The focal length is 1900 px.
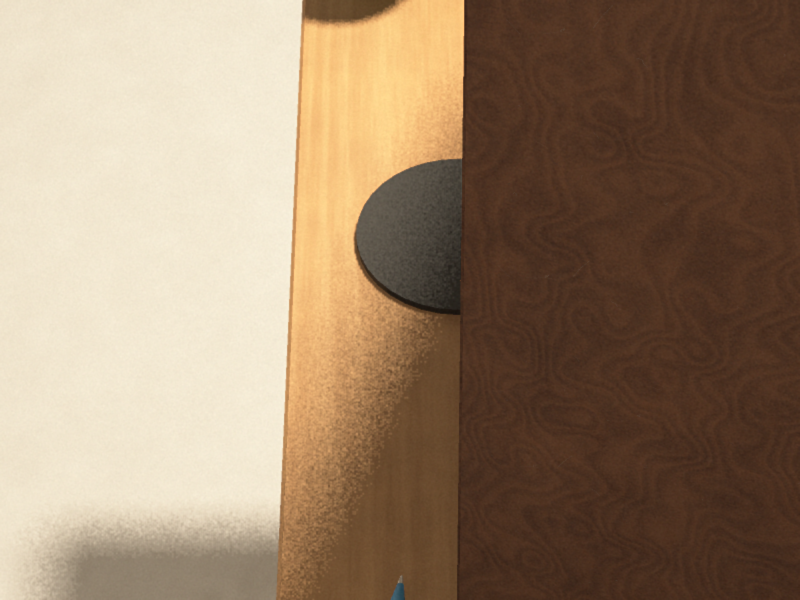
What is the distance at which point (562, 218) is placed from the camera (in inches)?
23.38

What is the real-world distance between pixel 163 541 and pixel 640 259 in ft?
3.475

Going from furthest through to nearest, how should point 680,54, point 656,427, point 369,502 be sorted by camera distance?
point 369,502, point 656,427, point 680,54

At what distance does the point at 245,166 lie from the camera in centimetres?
188.0

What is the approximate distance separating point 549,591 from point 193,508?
893 millimetres

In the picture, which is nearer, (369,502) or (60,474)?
(369,502)

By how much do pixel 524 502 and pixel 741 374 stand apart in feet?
0.425

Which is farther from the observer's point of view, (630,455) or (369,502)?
(369,502)

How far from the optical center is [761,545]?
0.682 meters

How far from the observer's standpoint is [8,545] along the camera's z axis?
1.595m

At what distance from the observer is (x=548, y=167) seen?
1.901ft

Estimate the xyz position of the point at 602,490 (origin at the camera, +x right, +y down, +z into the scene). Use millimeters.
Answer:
(74, 70, 693)

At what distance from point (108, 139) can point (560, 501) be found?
1.273 meters

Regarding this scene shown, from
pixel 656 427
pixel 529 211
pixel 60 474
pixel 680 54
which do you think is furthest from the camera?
pixel 60 474

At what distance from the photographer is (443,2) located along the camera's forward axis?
1053 mm

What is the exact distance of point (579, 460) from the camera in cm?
68.5

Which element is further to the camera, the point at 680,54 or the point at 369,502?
the point at 369,502

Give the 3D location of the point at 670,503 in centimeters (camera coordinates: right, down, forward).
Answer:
(9.8, 7.3, 68.4)

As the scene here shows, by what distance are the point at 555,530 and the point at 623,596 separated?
0.140ft

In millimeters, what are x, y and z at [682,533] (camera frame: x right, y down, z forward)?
(104, 86, 695)

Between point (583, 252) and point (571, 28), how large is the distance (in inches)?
3.61

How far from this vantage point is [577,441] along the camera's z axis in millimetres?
677

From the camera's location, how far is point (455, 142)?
3.220 feet
